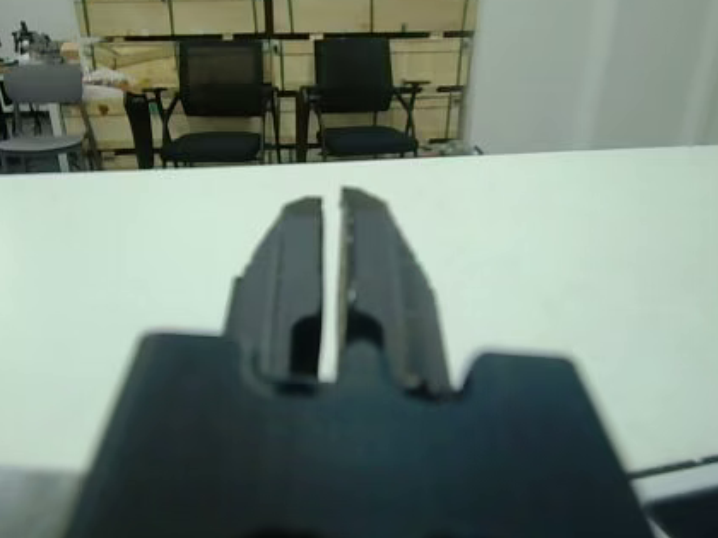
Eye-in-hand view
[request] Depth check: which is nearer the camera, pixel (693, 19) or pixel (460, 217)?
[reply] pixel (460, 217)
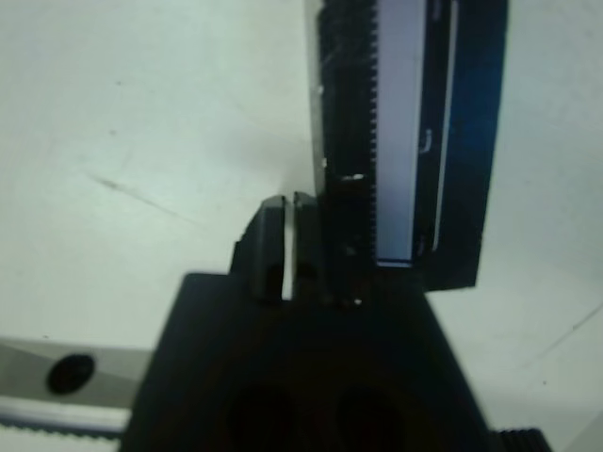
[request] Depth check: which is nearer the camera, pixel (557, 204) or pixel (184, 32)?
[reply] pixel (184, 32)
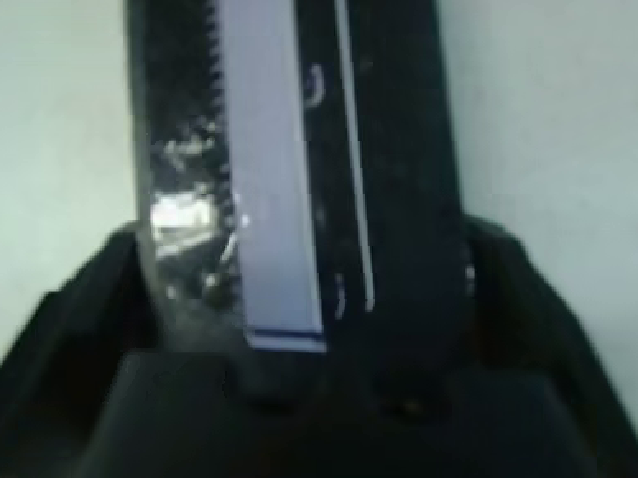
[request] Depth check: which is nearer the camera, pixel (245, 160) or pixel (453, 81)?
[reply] pixel (245, 160)
